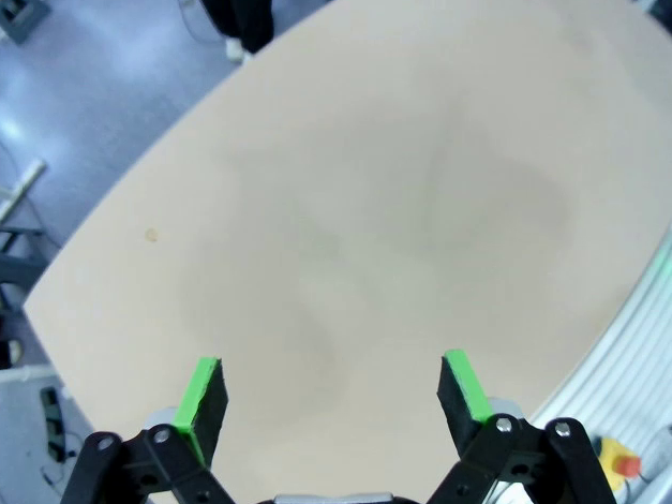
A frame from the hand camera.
<question>Please tell me the depth of the spot at pixel (x=160, y=293) as seen from the camera.</question>
<answer>45.7 centimetres.</answer>
<question>Work out how far the spot at pixel (x=323, y=292) is from the spot at pixel (x=260, y=443).</question>
<answer>19.8 centimetres.</answer>
<question>Work out how far the spot at pixel (x=260, y=443) is from the camera's viewpoint.</question>
<answer>42.0 centimetres.</answer>
<question>What's the depth to the spot at pixel (x=185, y=75)?</question>
<answer>151.7 centimetres.</answer>
